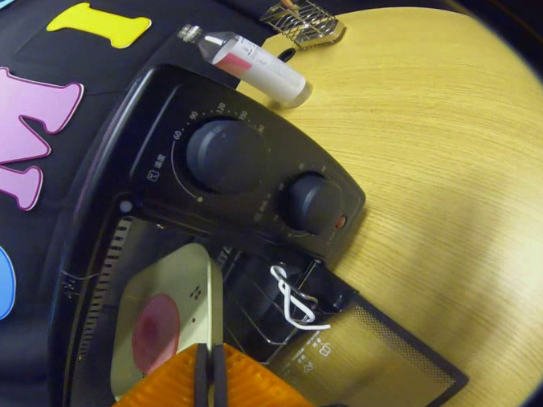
Compared with the black toaster oven at (242,175), is the bottle at (253,63) closer to the camera?
[A] No
[B] Yes
A
Compared with pixel (116,96), is pixel (195,148) closer to the camera?
[A] Yes
[B] No
A
Compared with pixel (316,291), is pixel (347,265) closer to the camera?
[A] Yes
[B] No
B
Compared with pixel (149,166), is pixel (305,392) closer to the camera?
[A] No
[B] Yes
A
How far is it from pixel (116,96) over to the bottle at (253,63)?
[A] 0.299 m
[B] 0.430 m
B
What's the range from the camera to pixel (174,125)?
[A] 0.097 m
[B] 0.160 m
A
Based on this photo, what's the distance between the black toaster oven at (242,175) and pixel (347,265)?
[A] 0.038 m
[B] 0.076 m
[C] 0.019 m
[D] 0.150 m
D
